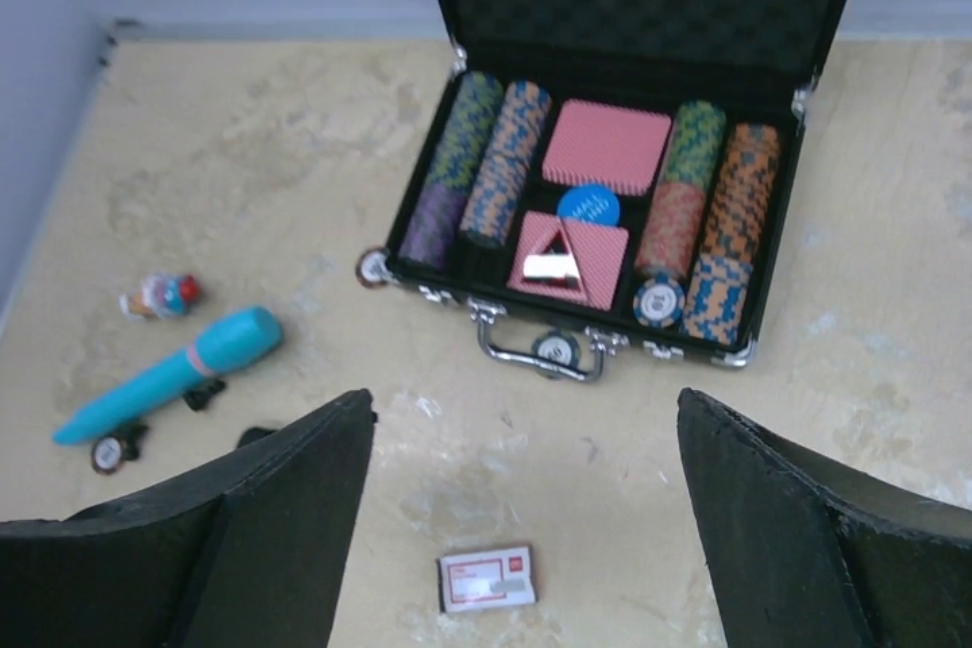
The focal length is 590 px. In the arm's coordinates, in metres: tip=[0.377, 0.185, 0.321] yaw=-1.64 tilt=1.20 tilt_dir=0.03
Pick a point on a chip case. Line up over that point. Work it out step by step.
Chip case: pixel (519, 300)
Spot straight below the gripper: (622, 517)
Gap right in the picture: about -0.064 m
Gap up in the picture: about 0.154 m
Picture right, in the arm's axes = (cos(yaw), sin(yaw)) = (cos(-1.64), sin(-1.64)) = (-0.069, -0.998)
Picture up, in the arm's axes = (-sin(yaw), cos(yaw)) = (0.998, -0.069)
Move = gap right * picture right + gap up * picture up = -0.064 * (-0.069, -0.998) + 0.154 * (0.998, -0.069) = (0.158, 0.053) m
New position = tip + move = (0.377, 0.185) + (0.158, 0.053) = (0.535, 0.238) m
Length of the move = sqrt(0.158^2 + 0.053^2) = 0.167 m
Lined up already (within 0.02 m)? 0.167 >= 0.02, so no
